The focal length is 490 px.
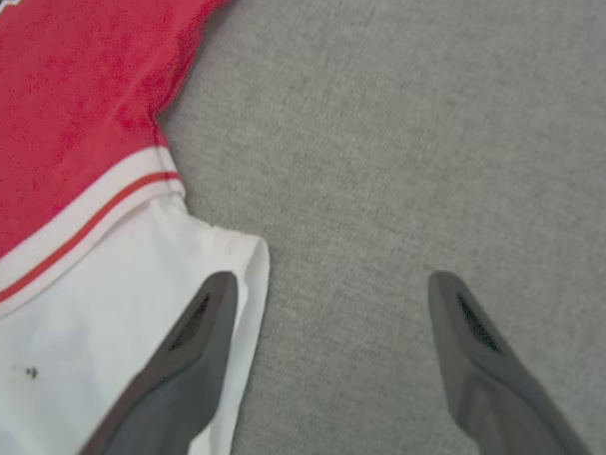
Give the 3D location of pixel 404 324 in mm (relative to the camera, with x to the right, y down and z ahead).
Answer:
(38, 36, 181)

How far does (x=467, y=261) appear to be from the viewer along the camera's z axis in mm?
188

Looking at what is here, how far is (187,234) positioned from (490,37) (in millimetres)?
157

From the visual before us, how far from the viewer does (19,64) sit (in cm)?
20.2

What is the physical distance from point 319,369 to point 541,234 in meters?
0.104

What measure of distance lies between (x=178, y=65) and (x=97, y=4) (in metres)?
0.045

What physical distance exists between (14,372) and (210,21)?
0.154 meters

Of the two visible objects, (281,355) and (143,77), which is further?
(143,77)

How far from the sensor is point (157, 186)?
0.598 feet

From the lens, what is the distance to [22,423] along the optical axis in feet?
0.518

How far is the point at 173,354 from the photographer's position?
0.085m

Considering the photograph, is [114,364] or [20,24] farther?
[20,24]

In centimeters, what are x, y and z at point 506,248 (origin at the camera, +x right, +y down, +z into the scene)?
(8.1, 0.8, 19.0)

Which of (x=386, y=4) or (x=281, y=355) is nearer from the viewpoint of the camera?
(x=281, y=355)

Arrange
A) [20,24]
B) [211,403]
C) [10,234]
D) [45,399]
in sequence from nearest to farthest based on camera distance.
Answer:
[211,403] < [45,399] < [10,234] < [20,24]

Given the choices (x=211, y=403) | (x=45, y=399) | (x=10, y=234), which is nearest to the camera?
(x=211, y=403)

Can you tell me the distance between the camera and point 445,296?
0.096 m

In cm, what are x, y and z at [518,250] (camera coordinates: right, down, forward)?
(8.6, 0.9, 19.0)

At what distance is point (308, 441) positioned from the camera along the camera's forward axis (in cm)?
16.9

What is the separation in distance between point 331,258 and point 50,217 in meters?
0.105

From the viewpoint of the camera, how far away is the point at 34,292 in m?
0.174

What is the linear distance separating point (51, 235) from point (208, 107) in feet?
0.251

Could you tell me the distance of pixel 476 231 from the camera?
0.627 feet
